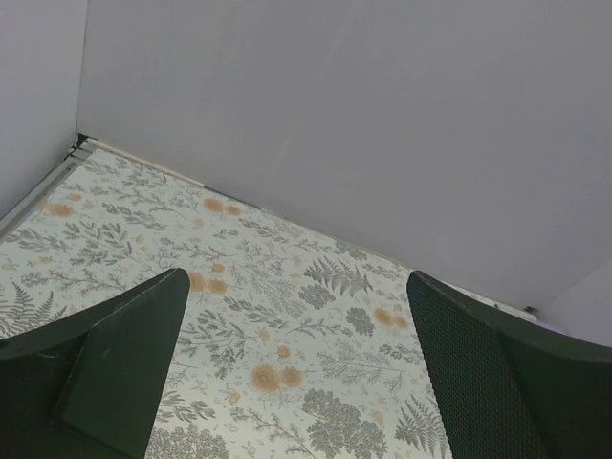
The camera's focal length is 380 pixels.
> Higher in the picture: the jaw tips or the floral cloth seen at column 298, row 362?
The jaw tips.
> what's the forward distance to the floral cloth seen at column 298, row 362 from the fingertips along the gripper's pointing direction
4.8in.
